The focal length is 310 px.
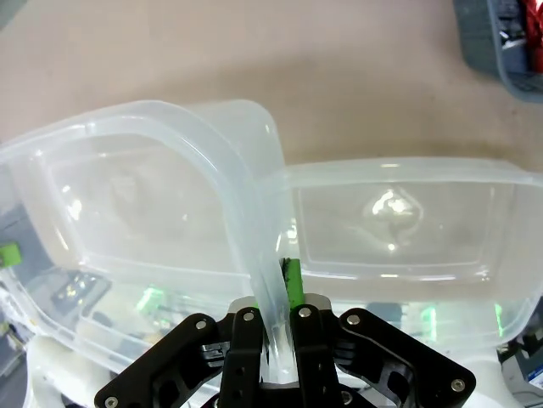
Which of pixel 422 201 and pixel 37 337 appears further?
pixel 37 337

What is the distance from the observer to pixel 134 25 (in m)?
0.322

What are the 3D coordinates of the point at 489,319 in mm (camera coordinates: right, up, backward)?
(327, -163, -361)

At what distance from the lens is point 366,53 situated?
269mm

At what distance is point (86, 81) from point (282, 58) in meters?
0.310

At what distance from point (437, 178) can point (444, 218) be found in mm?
52

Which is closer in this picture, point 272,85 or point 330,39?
point 330,39

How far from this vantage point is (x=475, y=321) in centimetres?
37.0

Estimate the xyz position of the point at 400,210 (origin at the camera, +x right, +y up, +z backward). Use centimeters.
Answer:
(14.9, 0.0, -33.6)

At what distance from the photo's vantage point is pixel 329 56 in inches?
11.13

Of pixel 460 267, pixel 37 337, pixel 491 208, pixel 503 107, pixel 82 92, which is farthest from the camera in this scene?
pixel 37 337

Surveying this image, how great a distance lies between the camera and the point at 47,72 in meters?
0.399

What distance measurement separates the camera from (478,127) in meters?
0.264

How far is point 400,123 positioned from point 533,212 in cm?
20.7

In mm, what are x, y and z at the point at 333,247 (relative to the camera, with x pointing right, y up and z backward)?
(78, -48, -388)

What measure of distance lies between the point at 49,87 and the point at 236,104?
1.234ft

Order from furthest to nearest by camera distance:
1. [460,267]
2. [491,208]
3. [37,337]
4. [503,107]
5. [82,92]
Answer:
[37,337] → [82,92] → [460,267] → [491,208] → [503,107]

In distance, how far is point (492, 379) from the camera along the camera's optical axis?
325 mm

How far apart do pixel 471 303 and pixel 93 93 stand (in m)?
0.635

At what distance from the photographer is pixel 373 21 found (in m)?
0.251

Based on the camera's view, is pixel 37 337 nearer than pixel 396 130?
No

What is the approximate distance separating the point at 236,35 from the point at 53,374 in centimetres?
74.8

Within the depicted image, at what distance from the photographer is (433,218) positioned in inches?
12.86
